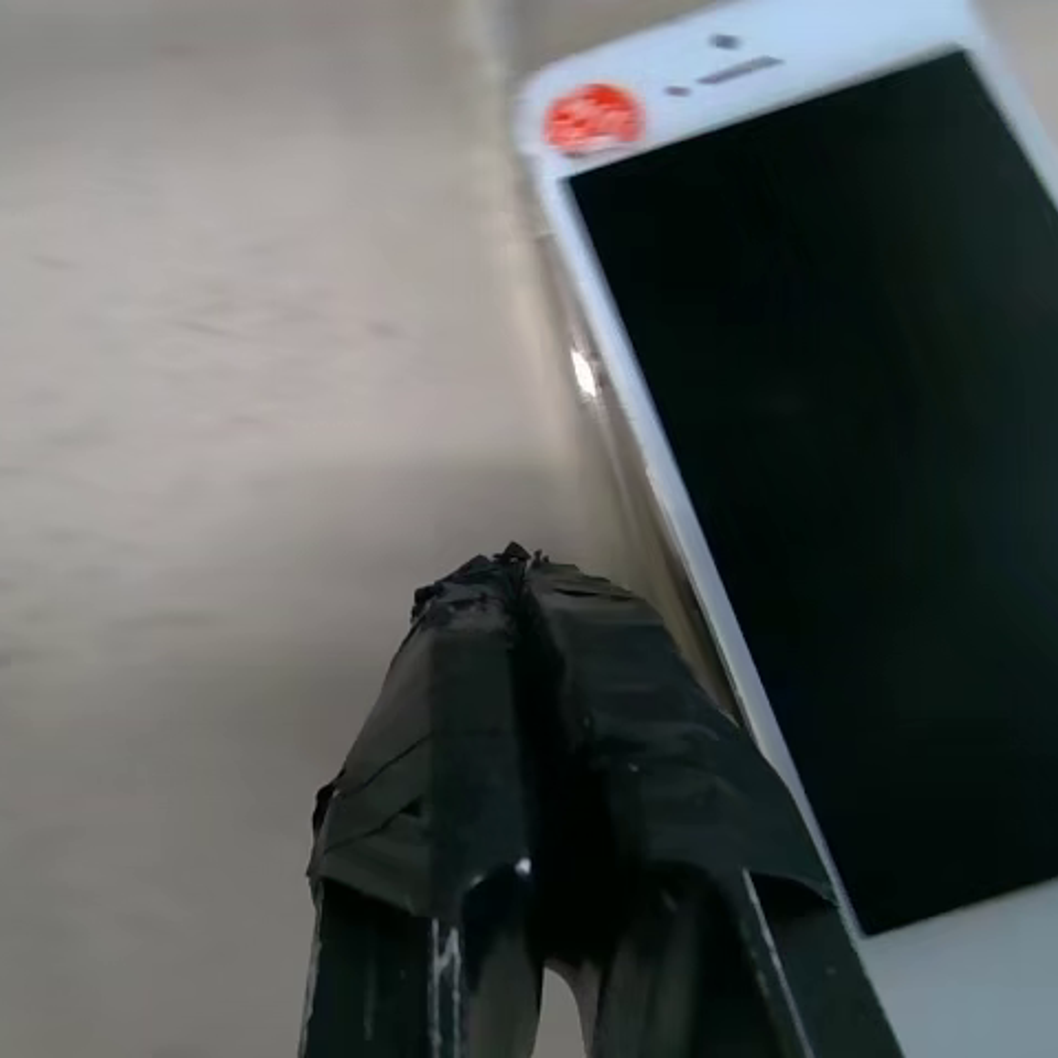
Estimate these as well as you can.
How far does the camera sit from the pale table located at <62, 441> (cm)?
Around 10.8 cm.

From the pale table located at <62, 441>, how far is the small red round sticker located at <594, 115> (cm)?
That's roughly 7.9 cm.

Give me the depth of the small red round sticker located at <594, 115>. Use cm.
The camera is 11.1 cm from the small red round sticker located at <594, 115>.

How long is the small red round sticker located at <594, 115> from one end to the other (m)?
About 0.013 m.

